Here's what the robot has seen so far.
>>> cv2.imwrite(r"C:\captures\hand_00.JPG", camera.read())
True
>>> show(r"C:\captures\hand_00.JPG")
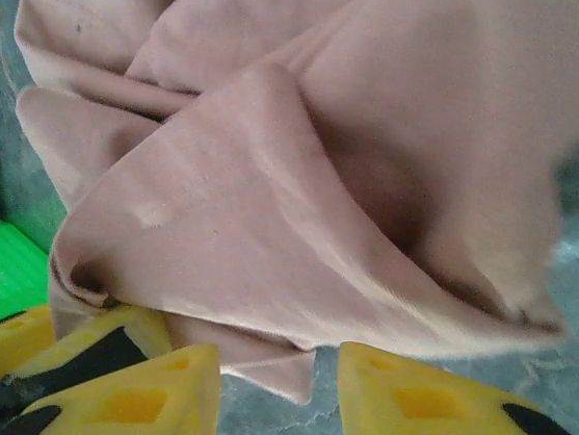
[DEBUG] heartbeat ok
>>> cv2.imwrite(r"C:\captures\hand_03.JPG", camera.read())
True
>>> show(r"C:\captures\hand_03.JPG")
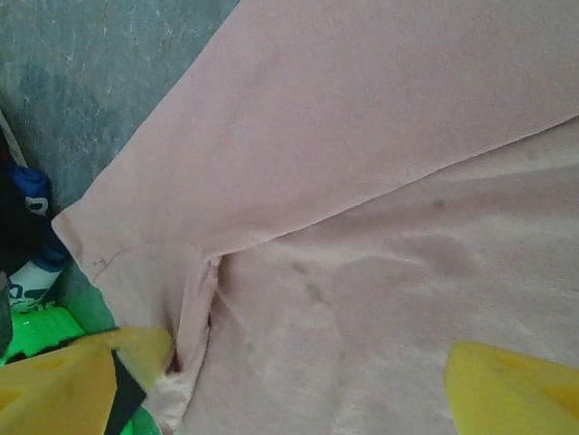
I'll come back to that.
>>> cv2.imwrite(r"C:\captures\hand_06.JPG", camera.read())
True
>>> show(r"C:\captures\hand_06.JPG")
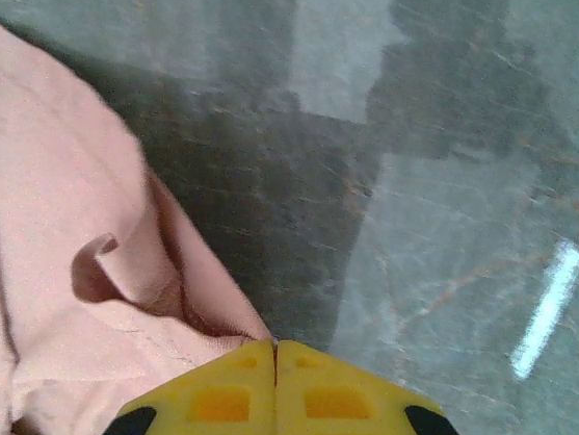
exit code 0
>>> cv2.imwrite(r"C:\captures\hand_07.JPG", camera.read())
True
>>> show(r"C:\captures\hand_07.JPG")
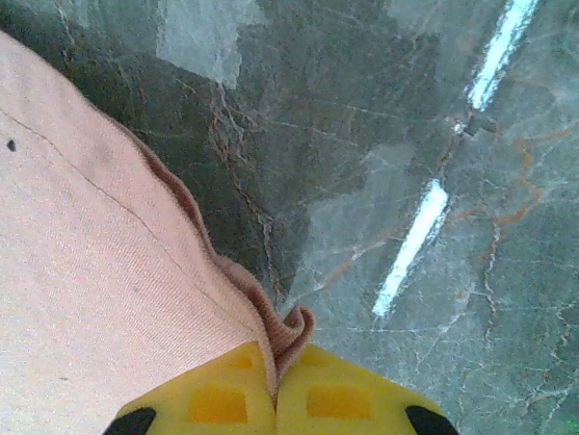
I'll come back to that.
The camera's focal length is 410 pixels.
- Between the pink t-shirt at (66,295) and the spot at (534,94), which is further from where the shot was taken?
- the pink t-shirt at (66,295)
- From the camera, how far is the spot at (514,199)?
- 10.7 centimeters
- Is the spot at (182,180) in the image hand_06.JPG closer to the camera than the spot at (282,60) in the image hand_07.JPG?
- no
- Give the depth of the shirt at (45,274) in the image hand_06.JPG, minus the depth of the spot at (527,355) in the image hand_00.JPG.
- 10.3 centimeters
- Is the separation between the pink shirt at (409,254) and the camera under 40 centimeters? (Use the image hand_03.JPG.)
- yes
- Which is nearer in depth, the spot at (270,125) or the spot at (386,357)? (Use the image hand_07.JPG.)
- the spot at (270,125)
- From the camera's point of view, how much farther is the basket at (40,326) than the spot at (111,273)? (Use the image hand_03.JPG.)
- 9.8 centimeters
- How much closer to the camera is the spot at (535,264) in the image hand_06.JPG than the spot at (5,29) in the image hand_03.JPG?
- 27.5 centimeters
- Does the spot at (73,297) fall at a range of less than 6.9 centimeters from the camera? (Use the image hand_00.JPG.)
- no
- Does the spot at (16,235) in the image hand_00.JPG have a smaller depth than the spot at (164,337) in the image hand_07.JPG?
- no
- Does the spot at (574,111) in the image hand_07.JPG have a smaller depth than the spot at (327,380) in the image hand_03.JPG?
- yes
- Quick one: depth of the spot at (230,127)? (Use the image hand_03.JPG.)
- 22.7 centimeters
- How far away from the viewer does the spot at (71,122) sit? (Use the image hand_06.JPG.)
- 18.1 centimeters
